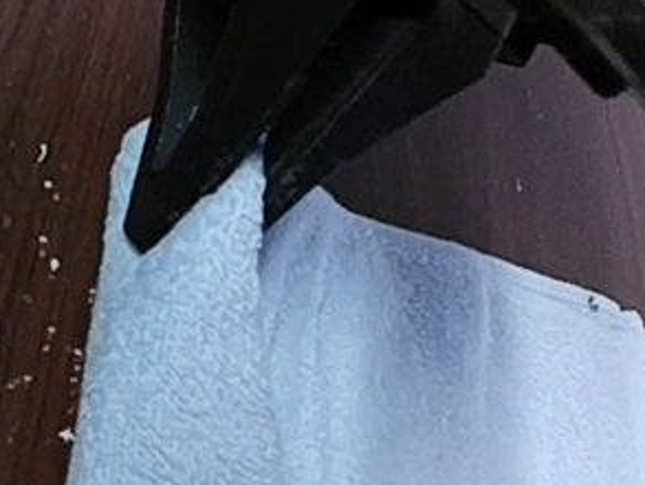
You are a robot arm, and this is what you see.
The distance between the camera and pixel (366, 170) comes out to 24.3 centimetres.
Seen from the camera, pixel (40, 331) lies at a depth of 15.6 centimetres.
Checking pixel (100, 131) against pixel (214, 245), the farther from the camera turns out to be pixel (100, 131).
Pixel (408, 356) appears at a camera distance of 21.8 centimetres.
